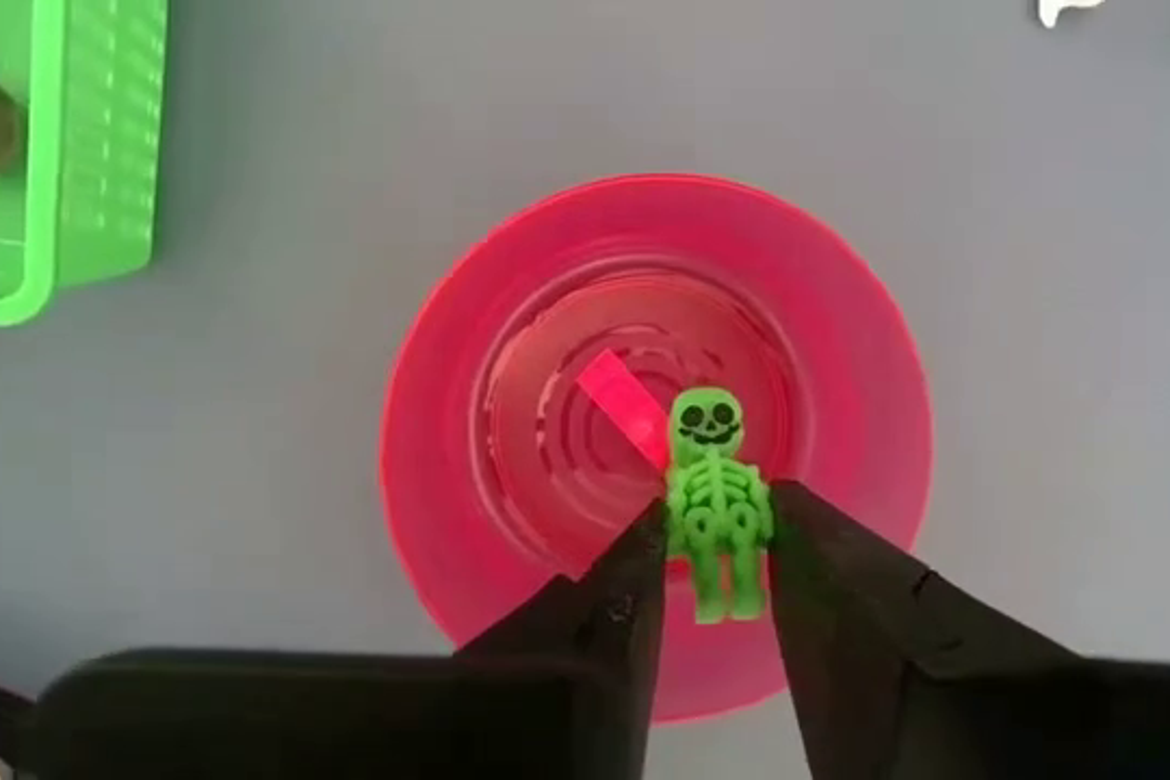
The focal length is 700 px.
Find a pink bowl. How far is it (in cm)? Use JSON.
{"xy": [677, 271], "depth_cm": 18.2}
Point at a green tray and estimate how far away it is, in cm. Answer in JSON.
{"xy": [42, 228], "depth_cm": 11.7}
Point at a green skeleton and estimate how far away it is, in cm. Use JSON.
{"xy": [720, 495], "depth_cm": 10.2}
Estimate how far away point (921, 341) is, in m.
0.20
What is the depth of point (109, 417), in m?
0.18
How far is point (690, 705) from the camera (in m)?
0.17
